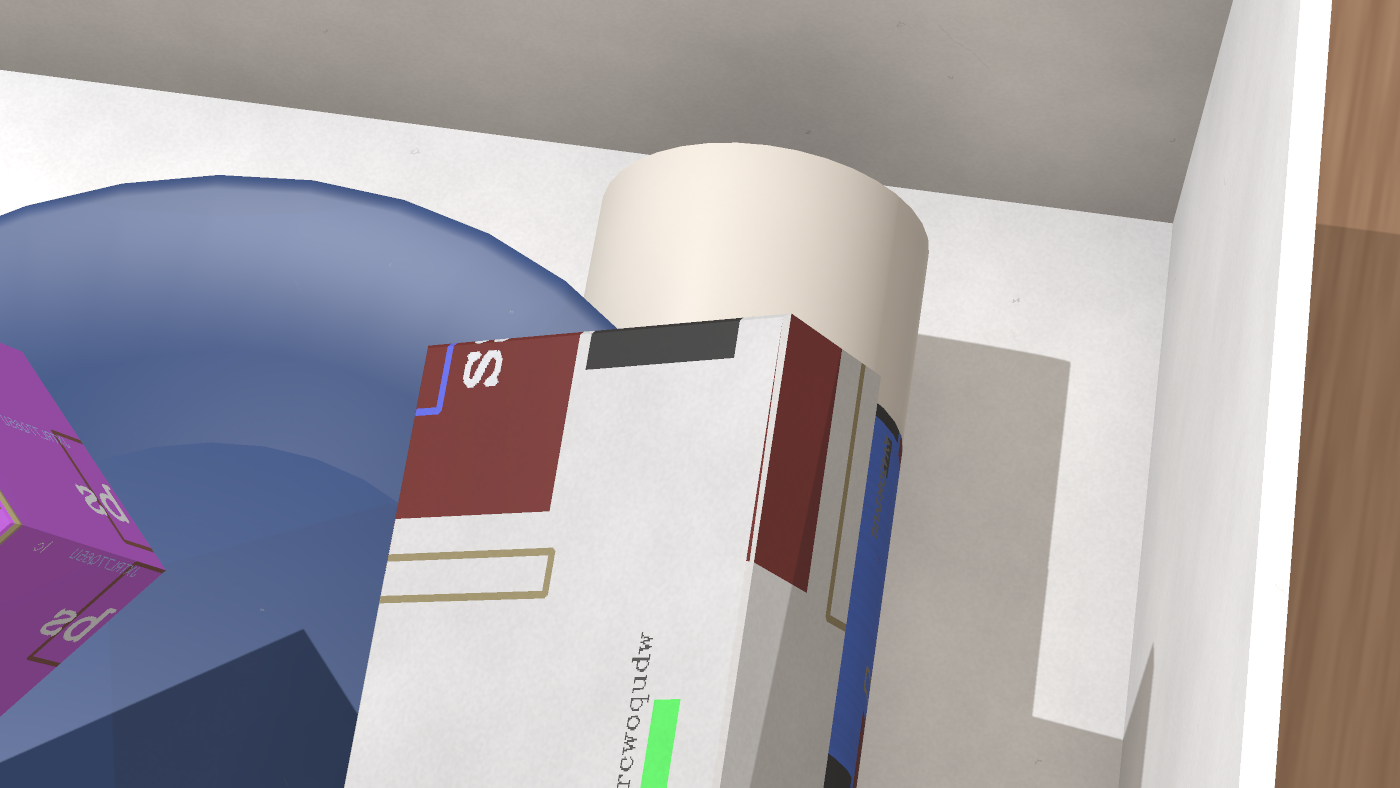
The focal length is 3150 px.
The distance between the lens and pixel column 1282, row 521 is 394mm.
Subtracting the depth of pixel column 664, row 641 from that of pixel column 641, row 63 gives 138mm.
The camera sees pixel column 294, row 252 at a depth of 541mm.
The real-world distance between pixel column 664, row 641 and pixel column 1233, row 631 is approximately 84mm.
